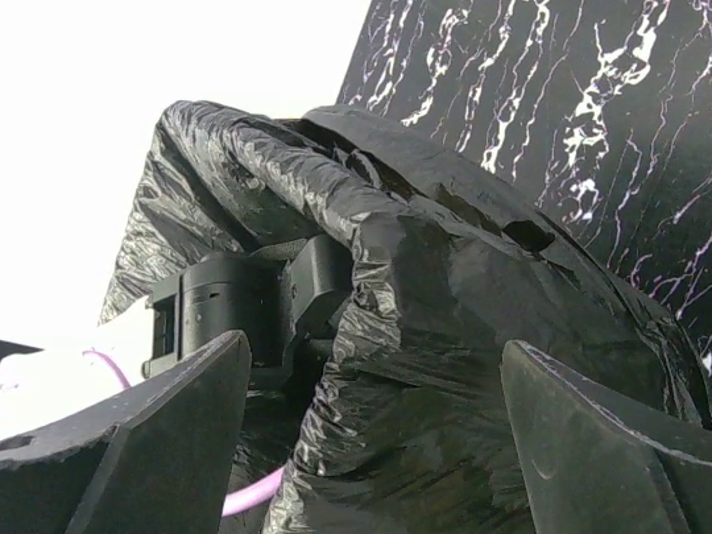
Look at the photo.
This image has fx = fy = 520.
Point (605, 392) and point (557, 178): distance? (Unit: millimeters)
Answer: 454
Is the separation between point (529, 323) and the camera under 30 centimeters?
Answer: yes
